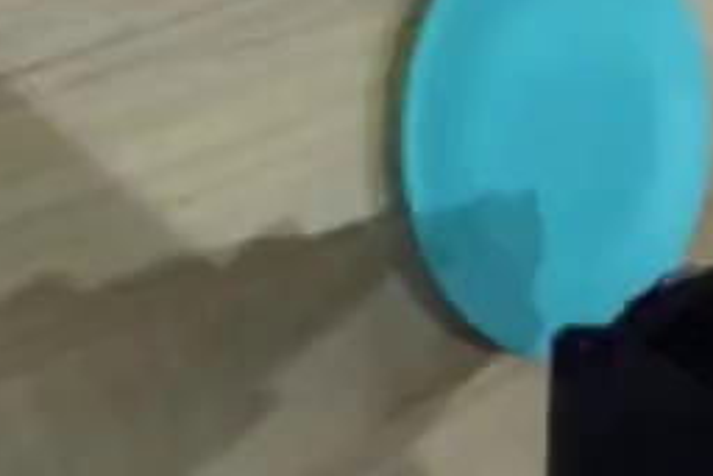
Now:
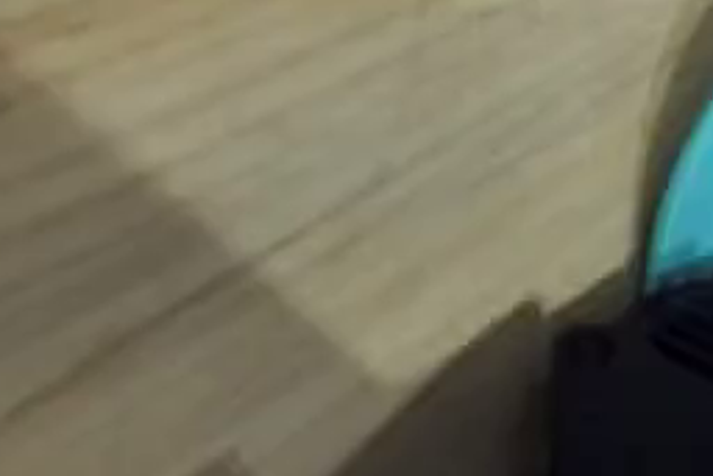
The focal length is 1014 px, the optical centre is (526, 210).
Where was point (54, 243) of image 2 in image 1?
out of view
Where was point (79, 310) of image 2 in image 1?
out of view
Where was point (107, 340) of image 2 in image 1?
out of view
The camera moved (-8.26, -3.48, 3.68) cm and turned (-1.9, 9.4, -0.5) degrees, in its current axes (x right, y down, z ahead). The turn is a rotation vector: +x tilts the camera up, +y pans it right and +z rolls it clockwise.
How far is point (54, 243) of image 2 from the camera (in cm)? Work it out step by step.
Match in image 1: out of view, so can't triangulate
Estimated depth ≈ 9.7 cm
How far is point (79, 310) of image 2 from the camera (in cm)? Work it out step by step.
Match in image 1: out of view, so can't triangulate
Estimated depth ≈ 9.9 cm
